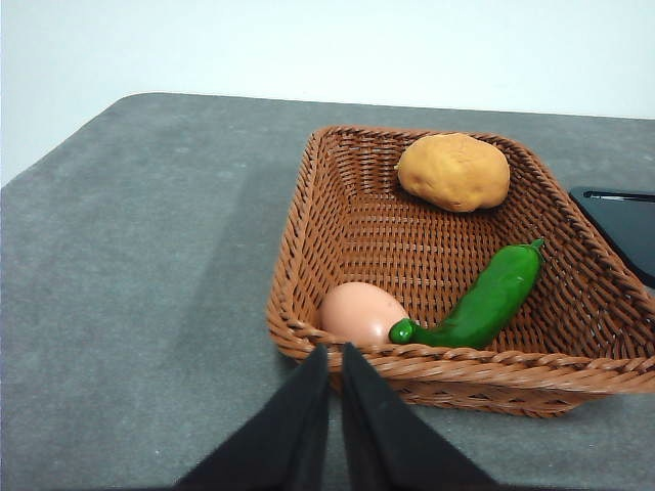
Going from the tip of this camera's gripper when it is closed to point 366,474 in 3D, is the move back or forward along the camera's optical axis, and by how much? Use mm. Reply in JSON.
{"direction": "back", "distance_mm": 40}

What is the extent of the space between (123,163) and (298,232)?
0.292 meters

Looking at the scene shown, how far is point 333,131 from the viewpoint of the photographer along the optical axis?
41.9 centimetres

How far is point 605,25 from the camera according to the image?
653 millimetres

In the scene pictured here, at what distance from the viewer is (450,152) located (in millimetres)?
373

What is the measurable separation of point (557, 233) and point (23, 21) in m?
0.713

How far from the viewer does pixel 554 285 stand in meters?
0.296

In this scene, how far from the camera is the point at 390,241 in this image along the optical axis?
36.5cm

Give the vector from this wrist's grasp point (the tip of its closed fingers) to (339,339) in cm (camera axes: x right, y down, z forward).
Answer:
(0.1, 1.1, 8.1)

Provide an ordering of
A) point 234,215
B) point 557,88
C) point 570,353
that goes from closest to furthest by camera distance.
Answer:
point 570,353, point 234,215, point 557,88

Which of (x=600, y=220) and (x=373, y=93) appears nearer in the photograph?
(x=600, y=220)

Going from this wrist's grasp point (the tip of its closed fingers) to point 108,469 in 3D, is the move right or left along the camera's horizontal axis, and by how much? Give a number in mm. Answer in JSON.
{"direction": "left", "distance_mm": 103}

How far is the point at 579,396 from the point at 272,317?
0.485 ft

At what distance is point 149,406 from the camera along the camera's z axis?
0.785ft

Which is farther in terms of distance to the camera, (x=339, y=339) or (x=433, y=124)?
(x=433, y=124)

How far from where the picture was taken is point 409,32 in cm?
65.3

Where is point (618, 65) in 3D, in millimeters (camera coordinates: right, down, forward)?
(418, -266, 688)

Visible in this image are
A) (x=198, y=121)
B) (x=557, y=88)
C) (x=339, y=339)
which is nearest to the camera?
(x=339, y=339)

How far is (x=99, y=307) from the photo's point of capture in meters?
0.298

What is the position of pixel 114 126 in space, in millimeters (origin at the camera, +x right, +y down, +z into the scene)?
(-268, -145, 566)

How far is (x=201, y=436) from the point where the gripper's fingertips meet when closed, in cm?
13.8

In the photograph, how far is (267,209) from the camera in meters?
0.418

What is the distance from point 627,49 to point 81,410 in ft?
2.609

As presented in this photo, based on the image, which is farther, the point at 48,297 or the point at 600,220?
the point at 600,220

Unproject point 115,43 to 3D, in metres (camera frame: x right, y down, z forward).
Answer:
(-0.306, -0.282, 0.649)

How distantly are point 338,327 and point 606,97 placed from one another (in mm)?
687

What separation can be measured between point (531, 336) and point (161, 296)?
9.42 inches
